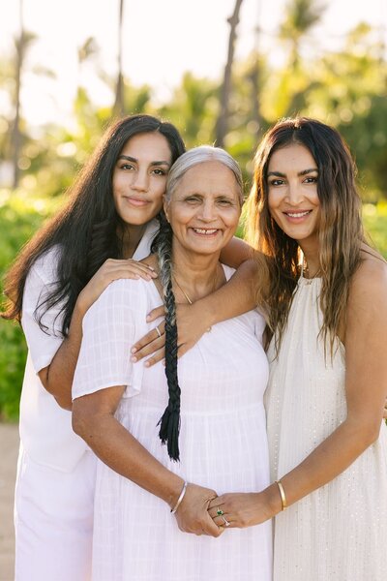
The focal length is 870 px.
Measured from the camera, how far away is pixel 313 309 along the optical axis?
3.32 metres

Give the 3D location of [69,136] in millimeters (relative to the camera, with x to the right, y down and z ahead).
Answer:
(-3309, -4107, 23234)

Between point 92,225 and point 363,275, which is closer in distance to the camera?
point 363,275

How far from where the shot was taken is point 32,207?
29.3ft

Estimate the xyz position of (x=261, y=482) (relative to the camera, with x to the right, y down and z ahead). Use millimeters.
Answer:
(257, 724, 3291)

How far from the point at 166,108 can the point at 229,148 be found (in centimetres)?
1753

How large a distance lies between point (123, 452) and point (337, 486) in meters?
0.80

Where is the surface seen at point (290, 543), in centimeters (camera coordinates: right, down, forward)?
(36, 95, 327)

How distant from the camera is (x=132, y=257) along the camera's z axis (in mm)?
3766

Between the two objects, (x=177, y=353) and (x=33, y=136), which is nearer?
(x=177, y=353)

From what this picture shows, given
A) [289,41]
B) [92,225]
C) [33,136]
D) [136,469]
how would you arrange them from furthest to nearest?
[33,136] → [289,41] → [92,225] → [136,469]

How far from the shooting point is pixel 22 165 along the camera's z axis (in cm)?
4494

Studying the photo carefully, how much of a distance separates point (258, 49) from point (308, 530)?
107 feet

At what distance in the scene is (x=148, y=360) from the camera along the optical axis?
3127mm

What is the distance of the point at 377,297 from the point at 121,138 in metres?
1.29

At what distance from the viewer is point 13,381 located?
8.12m

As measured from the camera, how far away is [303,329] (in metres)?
3.34

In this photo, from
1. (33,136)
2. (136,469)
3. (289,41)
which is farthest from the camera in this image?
(33,136)

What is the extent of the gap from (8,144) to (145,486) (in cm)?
5722

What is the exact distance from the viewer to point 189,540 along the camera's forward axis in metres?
3.19

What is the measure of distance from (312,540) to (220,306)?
0.94 meters

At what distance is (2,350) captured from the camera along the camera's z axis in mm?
7844
